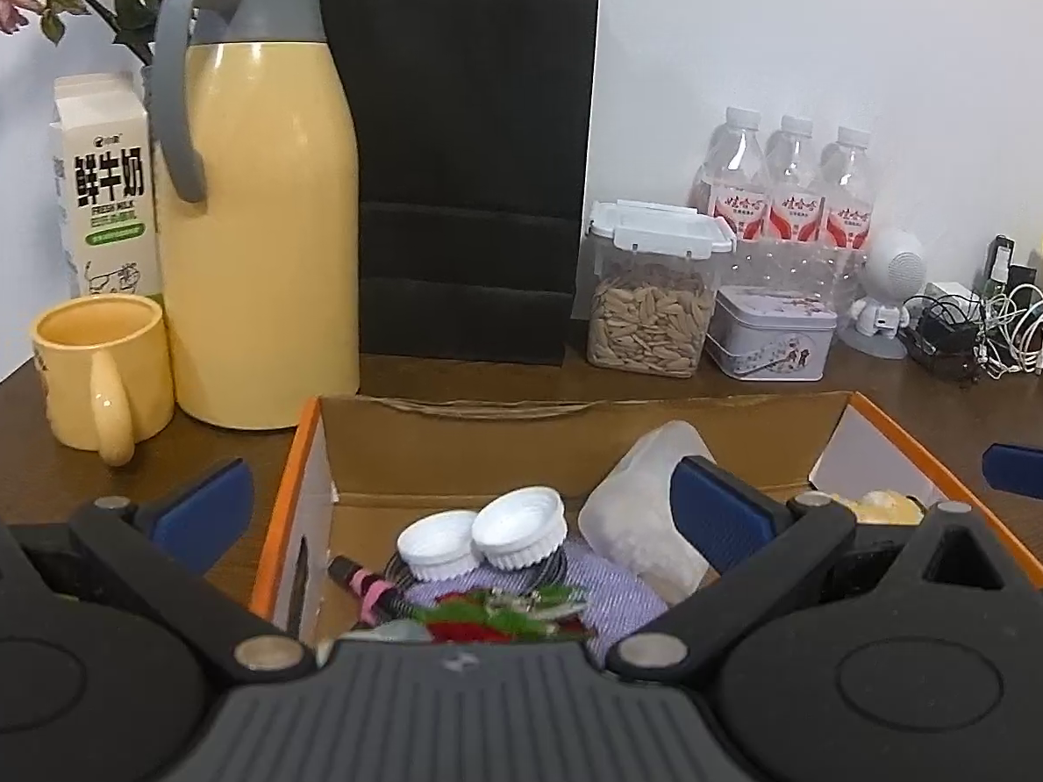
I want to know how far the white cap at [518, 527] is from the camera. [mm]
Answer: 263 mm
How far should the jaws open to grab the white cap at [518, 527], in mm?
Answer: 39 mm
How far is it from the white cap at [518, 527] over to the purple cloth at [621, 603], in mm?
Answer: 54 mm
